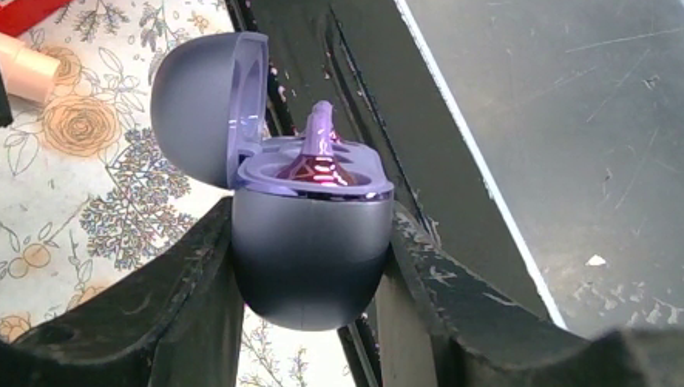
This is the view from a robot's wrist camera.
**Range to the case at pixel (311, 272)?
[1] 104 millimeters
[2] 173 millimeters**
[1] 104 millimeters

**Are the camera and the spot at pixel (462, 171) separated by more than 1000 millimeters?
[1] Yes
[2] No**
[2] No

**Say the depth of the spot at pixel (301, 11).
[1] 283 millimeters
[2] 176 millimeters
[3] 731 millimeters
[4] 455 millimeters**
[4] 455 millimeters

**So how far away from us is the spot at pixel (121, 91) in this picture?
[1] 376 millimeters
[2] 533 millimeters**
[1] 376 millimeters

